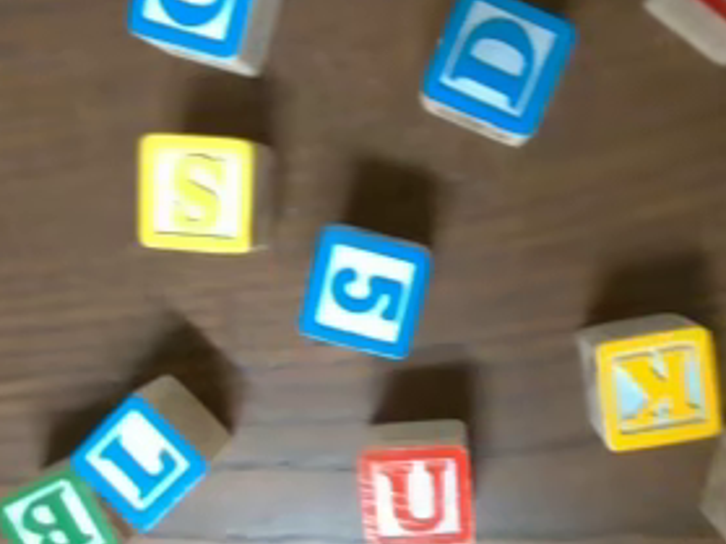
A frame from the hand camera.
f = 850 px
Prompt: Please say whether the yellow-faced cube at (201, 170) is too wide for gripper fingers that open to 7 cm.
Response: No

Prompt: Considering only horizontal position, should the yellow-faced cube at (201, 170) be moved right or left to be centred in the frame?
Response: right

